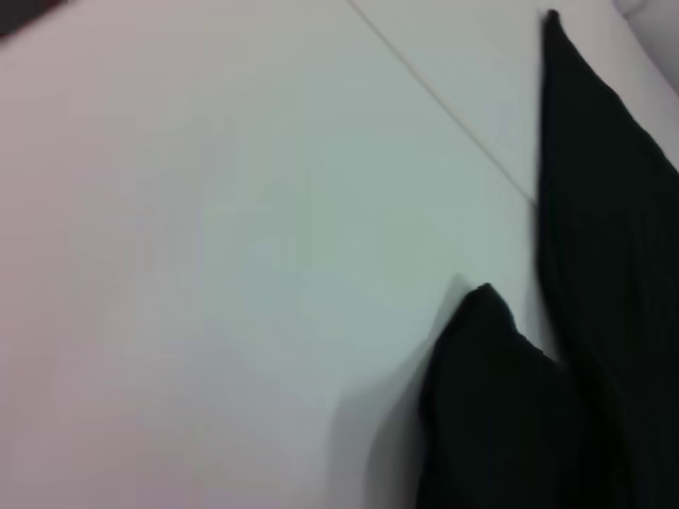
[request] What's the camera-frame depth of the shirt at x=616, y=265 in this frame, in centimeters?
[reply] 43.8 cm
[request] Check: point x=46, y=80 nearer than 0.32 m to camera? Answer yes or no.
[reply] Yes
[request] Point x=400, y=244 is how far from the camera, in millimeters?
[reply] 284 mm
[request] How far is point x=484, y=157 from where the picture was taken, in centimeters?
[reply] 38.3 cm
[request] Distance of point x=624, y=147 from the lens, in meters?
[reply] 0.561 m
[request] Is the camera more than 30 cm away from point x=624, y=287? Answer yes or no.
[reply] Yes
